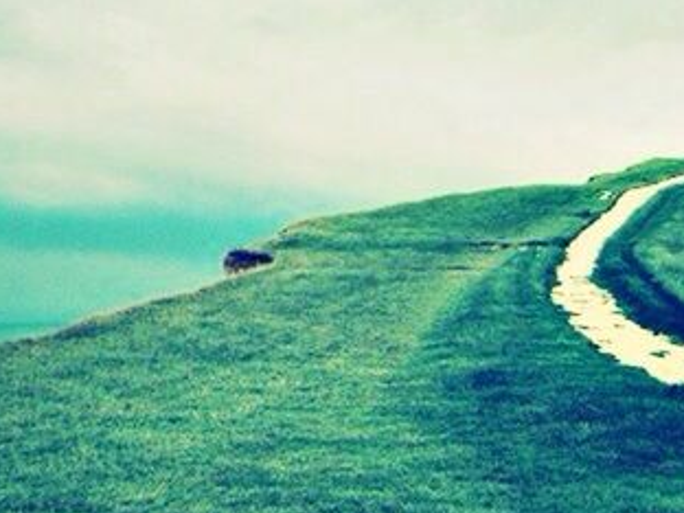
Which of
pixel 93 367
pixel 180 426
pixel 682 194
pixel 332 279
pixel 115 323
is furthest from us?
pixel 682 194

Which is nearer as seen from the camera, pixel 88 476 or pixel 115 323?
pixel 88 476

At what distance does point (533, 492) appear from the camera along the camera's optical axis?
754 inches

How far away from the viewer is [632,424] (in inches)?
930

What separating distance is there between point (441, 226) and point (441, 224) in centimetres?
101

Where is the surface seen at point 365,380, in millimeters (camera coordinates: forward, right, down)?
(29187, 649, 3406)

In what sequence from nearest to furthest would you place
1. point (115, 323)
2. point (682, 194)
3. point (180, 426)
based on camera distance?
point (180, 426) < point (115, 323) < point (682, 194)

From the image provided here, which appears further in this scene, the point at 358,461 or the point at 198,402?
the point at 198,402

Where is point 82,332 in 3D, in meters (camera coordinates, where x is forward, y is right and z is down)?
(36.15, -8.55, 2.51)

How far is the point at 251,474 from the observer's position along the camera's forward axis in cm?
2045

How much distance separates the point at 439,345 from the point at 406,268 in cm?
1842

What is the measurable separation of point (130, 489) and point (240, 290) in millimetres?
25679

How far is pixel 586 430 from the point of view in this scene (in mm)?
23185

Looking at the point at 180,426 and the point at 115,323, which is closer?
the point at 180,426

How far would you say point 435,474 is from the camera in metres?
20.3

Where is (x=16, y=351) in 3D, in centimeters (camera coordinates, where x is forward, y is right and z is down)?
(3285, -968, 286)

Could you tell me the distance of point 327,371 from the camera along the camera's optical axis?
99.6ft

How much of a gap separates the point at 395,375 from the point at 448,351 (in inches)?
124

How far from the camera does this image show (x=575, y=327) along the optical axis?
3605cm

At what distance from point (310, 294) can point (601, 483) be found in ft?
83.1

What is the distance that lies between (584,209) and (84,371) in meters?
48.7

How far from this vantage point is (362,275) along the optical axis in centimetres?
4947

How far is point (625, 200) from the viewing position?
251ft
